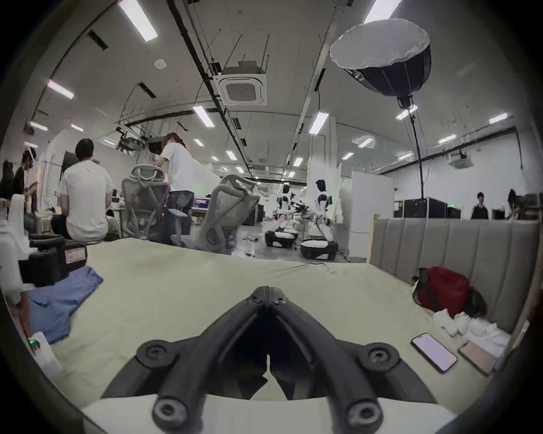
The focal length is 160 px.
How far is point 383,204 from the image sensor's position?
2.704 meters

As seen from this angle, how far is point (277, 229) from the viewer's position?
13.124 ft

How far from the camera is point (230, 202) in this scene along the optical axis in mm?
1176

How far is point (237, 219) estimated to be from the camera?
1.288m

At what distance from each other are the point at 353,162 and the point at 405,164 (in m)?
2.582

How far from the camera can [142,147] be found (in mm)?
5227

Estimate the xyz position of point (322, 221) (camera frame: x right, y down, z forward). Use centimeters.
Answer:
(95.8, 9.2, 294.9)

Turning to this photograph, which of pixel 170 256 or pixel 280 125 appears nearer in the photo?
pixel 170 256

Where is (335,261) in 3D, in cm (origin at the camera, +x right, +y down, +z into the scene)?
(116.1, 81.1, 272.2)

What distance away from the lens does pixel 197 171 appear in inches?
253.79

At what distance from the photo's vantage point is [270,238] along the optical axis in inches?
145.09

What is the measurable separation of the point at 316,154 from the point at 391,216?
402.7 centimetres

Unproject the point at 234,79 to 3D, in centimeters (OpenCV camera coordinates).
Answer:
(-68.9, -257.3, 224.2)

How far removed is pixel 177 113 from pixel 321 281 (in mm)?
5642

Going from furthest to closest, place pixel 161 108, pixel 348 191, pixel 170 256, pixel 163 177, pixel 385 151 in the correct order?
pixel 385 151, pixel 161 108, pixel 348 191, pixel 163 177, pixel 170 256

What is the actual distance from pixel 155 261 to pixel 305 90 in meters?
5.793

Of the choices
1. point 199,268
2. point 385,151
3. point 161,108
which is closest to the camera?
point 199,268

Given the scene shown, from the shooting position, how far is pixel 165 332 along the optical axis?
0.266 metres

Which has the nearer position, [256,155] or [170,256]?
[170,256]

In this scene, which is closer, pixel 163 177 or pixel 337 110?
pixel 163 177

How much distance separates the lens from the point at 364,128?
556.5cm

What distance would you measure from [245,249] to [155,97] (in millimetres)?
6457

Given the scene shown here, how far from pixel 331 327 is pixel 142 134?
8437mm
